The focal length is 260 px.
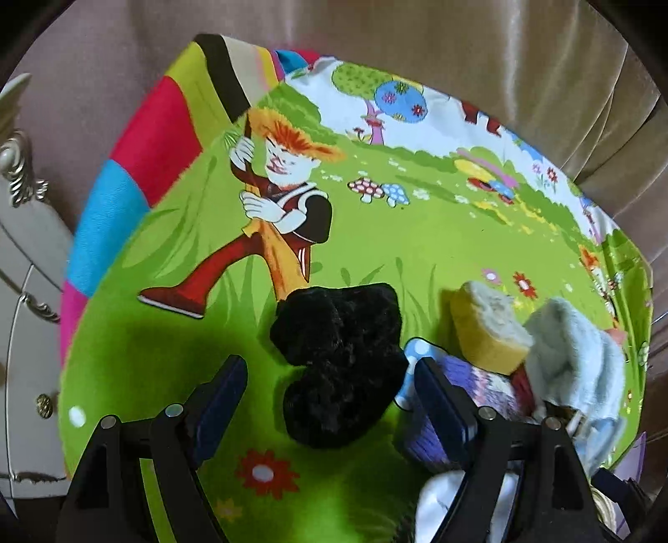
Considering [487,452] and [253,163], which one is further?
[253,163]

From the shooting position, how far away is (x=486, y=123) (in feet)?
1.17

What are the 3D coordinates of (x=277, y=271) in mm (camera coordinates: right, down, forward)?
(-37, -12, 178)

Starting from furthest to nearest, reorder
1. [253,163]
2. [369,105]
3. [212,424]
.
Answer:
[369,105] > [253,163] > [212,424]

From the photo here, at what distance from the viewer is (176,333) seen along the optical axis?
4.76 inches

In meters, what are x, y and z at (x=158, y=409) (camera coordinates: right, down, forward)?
(-0.084, 0.059, 0.096)

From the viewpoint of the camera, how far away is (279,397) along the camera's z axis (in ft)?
0.45

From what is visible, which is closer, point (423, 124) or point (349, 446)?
point (349, 446)

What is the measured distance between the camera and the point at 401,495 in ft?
0.38

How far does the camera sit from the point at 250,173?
0.20 meters

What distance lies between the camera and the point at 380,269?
19.5cm

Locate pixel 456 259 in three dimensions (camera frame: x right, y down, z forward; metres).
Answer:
(0.119, -0.027, 0.218)

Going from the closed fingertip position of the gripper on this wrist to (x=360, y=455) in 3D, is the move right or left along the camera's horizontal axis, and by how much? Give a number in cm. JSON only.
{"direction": "right", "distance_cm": 1.9}

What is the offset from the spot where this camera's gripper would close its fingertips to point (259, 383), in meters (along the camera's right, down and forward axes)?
(-0.040, 0.019, 0.006)

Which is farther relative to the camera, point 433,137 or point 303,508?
point 433,137

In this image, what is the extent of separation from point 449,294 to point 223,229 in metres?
0.18

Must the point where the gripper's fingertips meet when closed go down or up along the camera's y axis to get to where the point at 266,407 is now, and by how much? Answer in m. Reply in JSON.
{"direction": "down", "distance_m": 0.032}

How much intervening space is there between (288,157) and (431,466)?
0.29 metres

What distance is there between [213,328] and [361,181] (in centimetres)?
20.2

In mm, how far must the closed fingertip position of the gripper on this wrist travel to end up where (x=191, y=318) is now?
80

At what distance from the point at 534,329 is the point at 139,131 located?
0.996 ft

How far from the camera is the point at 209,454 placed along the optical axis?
68mm

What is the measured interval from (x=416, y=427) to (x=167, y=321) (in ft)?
0.49

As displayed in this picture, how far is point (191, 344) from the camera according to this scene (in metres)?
0.12

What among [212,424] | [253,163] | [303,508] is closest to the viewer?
[212,424]

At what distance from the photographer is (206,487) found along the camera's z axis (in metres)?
0.09

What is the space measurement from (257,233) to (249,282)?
0.04 metres
